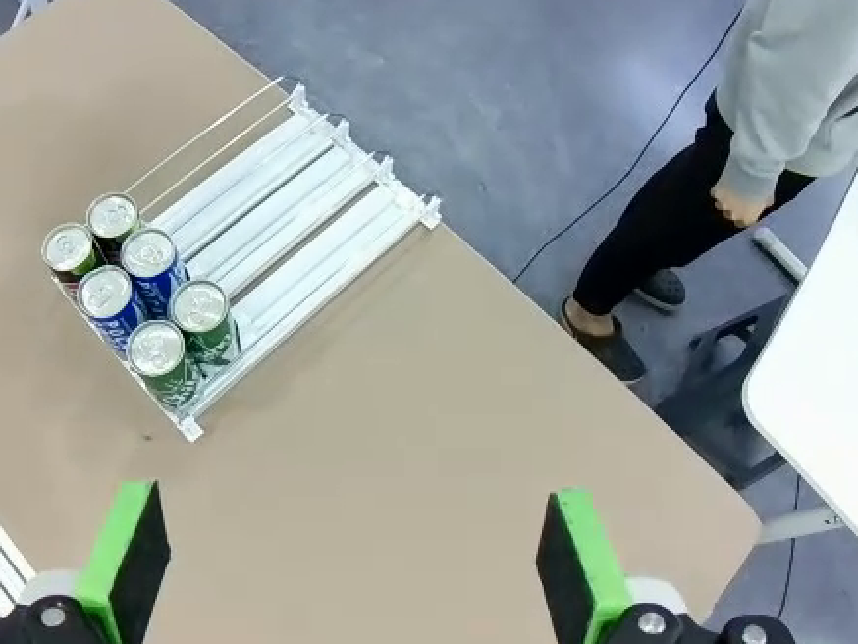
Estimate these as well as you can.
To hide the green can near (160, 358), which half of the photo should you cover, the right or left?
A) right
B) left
B
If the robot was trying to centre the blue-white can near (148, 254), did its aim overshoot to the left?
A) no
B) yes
A
